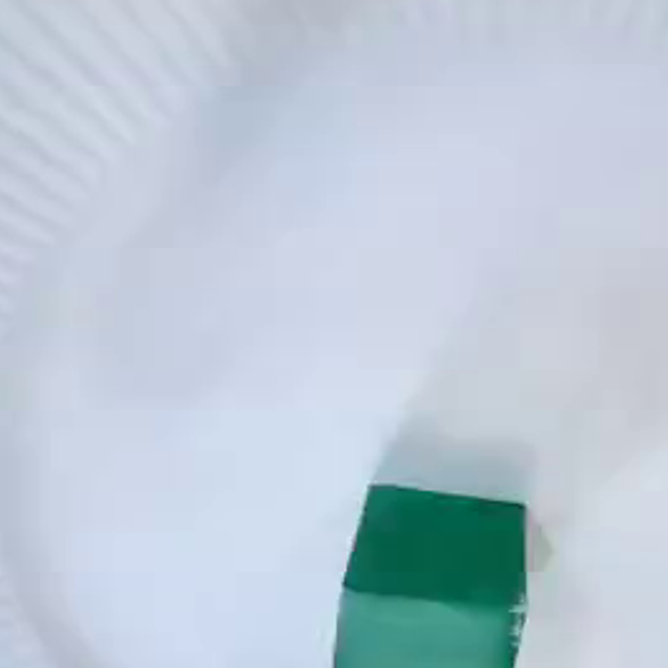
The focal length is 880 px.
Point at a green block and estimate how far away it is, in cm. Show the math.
Location: (431, 613)
Endpoints: (339, 604), (522, 626)
Span in pixels = sqrt((522 - 339)^2 + (626 - 604)^2) = 184 px
Real span: about 2.3 cm
Distance = focal length * real span / span in pixels = 880 * 2.3 / 184 = 11.0 cm
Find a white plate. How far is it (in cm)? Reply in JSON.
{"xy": [504, 51], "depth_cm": 10.0}
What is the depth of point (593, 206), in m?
0.108
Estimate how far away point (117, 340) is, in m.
0.113
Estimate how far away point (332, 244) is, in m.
0.109
